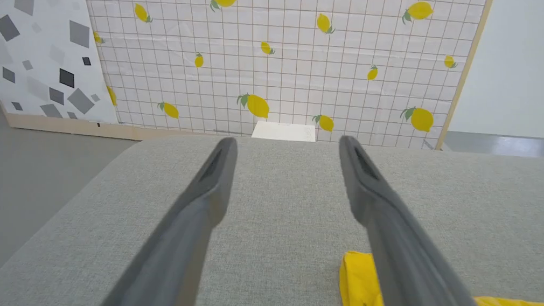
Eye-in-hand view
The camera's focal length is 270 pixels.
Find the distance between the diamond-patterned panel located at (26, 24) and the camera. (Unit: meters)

0.88

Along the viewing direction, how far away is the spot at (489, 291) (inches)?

9

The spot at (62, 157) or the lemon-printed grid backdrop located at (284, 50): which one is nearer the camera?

lemon-printed grid backdrop located at (284, 50)

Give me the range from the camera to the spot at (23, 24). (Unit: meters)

0.88

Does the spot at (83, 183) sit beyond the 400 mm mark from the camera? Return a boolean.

true

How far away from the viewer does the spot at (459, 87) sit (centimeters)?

84

